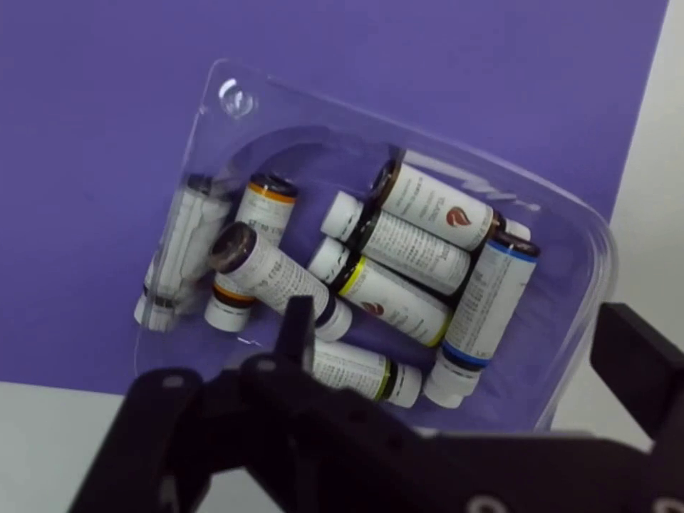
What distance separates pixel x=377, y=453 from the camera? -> 0.082 metres
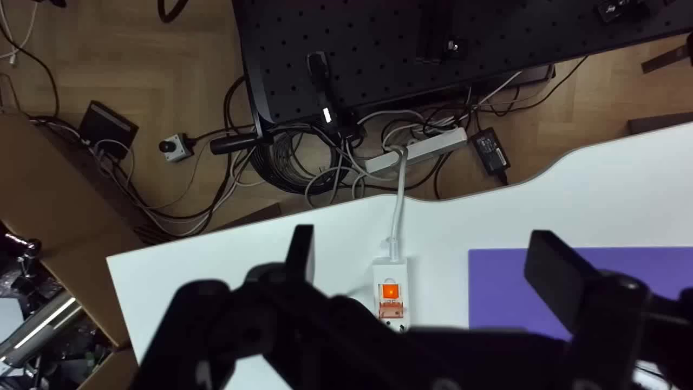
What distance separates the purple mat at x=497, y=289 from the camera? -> 0.565 metres
